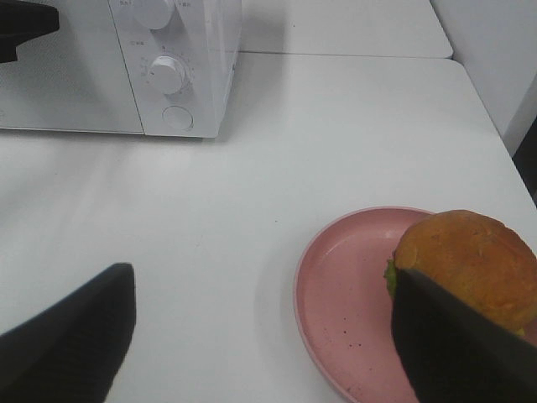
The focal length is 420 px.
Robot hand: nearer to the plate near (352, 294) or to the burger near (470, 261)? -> burger
